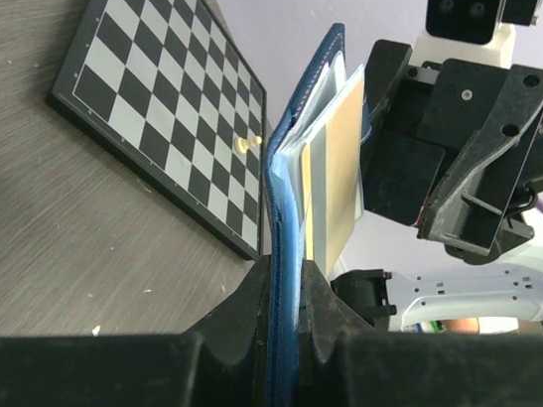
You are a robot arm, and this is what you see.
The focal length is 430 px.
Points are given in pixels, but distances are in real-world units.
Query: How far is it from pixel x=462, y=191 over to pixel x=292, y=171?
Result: Approximately 112 mm
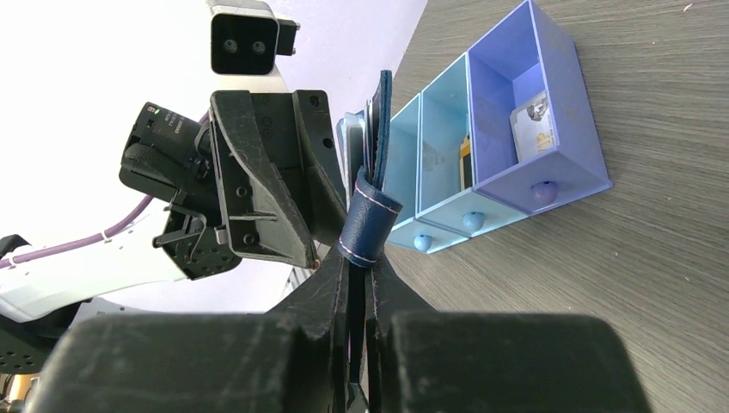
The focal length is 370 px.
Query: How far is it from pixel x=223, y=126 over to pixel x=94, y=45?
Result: Approximately 561 mm
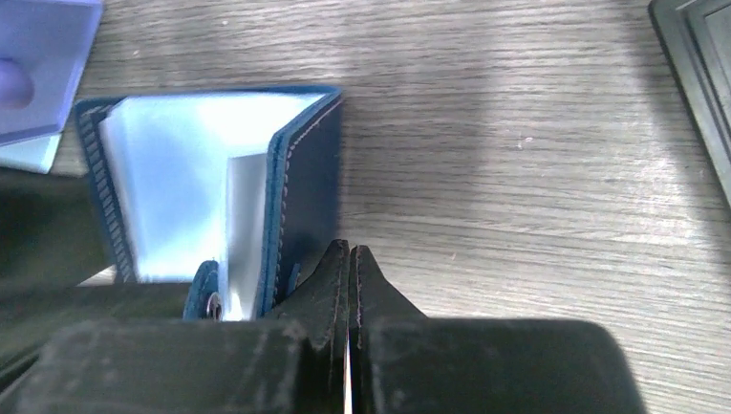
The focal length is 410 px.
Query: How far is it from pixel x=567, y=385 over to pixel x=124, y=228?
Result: Approximately 137 mm
